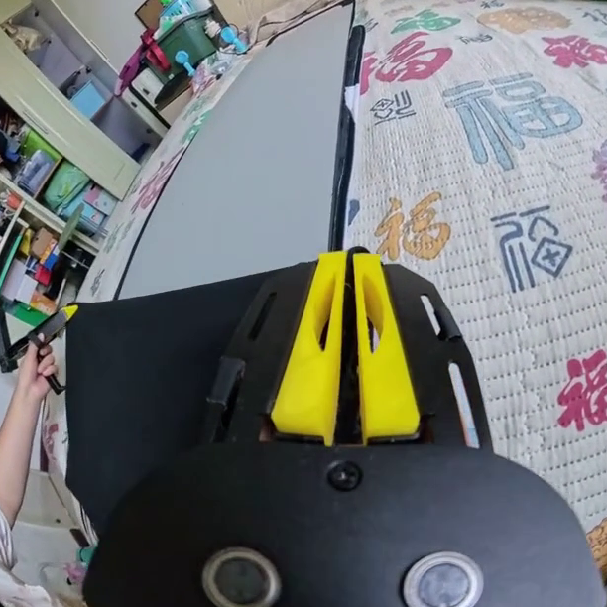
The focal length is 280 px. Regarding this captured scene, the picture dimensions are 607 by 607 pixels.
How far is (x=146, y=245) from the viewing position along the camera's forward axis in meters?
0.529

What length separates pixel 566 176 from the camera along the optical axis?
6.19 inches

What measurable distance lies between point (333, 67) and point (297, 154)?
273mm

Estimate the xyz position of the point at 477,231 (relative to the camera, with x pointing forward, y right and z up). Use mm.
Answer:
(195, 142, 57)

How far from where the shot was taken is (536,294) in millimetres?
157

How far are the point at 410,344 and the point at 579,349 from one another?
6.42 inches

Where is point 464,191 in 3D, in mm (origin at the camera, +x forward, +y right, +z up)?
(211, 145, 99)

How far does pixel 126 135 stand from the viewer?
2.246 meters

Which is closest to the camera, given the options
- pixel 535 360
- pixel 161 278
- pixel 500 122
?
pixel 535 360

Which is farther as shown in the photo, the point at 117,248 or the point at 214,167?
the point at 117,248

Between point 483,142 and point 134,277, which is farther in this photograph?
point 134,277

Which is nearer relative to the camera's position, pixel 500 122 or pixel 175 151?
pixel 500 122

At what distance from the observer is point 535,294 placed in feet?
0.518

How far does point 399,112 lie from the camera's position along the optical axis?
290 millimetres

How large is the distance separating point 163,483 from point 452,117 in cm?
37.5

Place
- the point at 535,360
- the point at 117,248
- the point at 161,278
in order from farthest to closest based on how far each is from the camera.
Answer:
the point at 117,248 → the point at 161,278 → the point at 535,360

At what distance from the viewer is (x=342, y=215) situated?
0.891ft

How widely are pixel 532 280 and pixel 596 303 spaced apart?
5.4cm

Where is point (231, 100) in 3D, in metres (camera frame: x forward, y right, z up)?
(0.668, -0.232, 0.571)

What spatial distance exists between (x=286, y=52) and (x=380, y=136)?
2.356 feet

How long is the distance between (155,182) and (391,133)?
2.415 feet

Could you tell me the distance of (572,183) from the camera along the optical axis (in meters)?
0.153

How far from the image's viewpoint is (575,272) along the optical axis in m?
0.141
